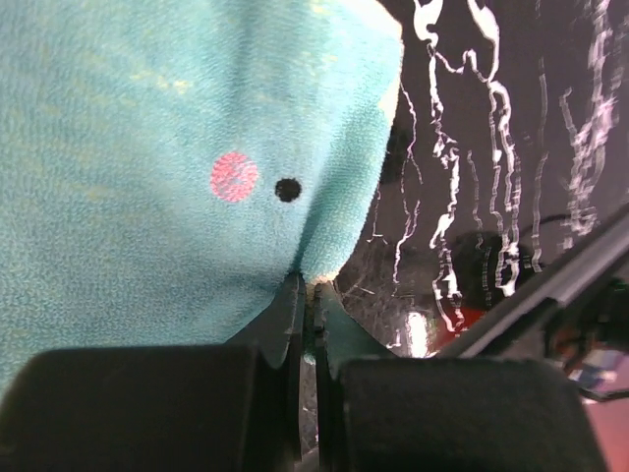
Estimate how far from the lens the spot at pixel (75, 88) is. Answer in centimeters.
9.9 cm from the camera.
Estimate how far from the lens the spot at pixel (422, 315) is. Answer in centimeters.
Maybe 21.5 cm.
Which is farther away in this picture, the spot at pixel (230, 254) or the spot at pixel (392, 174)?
The spot at pixel (392, 174), by depth.
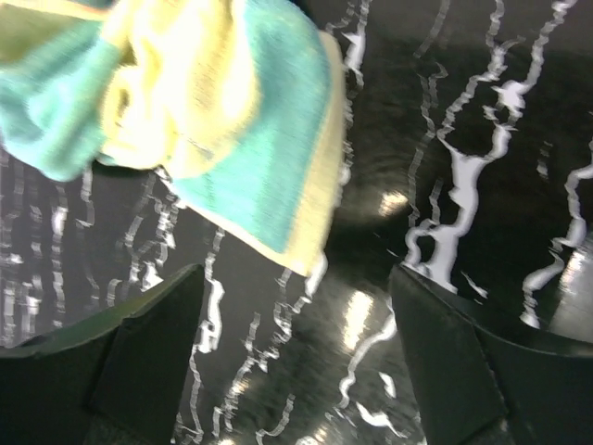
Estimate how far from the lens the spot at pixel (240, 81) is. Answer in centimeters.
15.0 cm from the camera.
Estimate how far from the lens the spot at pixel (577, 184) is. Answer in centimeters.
Maybe 12.3 cm.
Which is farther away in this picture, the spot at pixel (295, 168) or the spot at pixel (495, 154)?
The spot at pixel (295, 168), by depth.
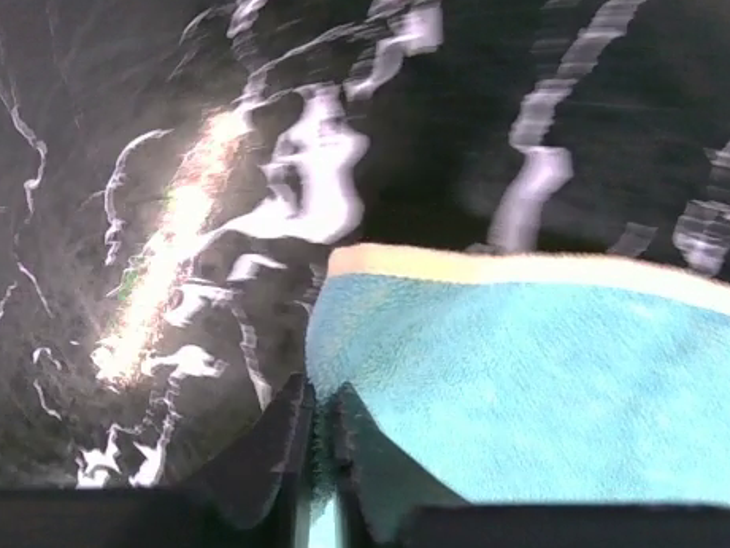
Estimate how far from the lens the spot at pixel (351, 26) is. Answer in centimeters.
15.9 cm from the camera.
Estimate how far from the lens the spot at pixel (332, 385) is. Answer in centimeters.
Maybe 15.6 cm.
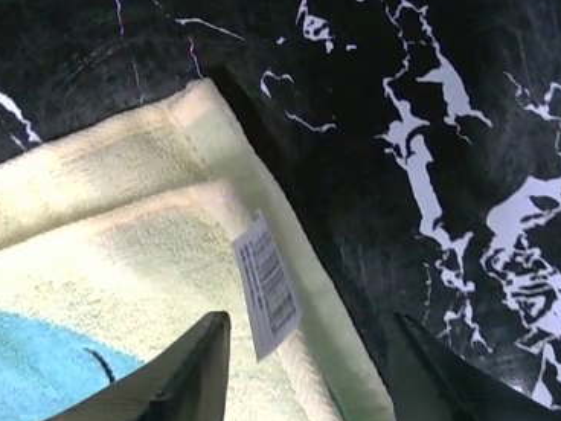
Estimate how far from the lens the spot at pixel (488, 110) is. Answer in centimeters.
15.3 cm from the camera.
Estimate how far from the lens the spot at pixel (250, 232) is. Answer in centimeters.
Maybe 15.8 cm.
